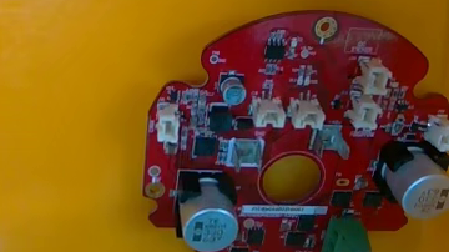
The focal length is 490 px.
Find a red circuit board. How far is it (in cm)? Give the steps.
Location: (326, 58)
Endpoints: (147, 139), (420, 139)
Size in the image = 420 − 147 = 273 px
Physical size ≈ 8.4 cm
Depth = focal length × physical size / size in the image = 490 × 8.4 / 273 = 15.1 cm
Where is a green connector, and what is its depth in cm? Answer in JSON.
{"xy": [347, 248], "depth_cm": 15.2}
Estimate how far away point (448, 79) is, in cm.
15.2
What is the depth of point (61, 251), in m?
0.16
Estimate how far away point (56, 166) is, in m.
0.15
